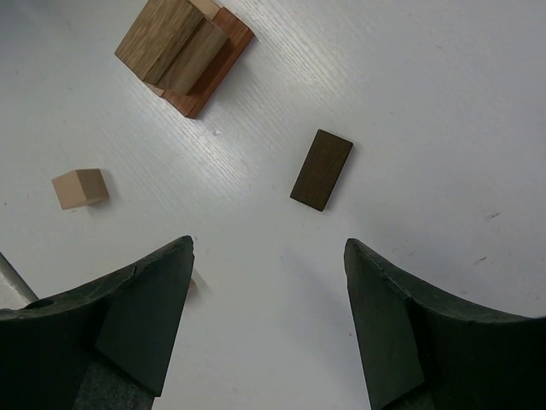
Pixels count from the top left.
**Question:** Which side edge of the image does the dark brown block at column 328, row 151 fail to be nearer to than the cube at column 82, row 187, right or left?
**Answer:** Left.

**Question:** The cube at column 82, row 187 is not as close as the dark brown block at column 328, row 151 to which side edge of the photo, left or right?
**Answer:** Right.

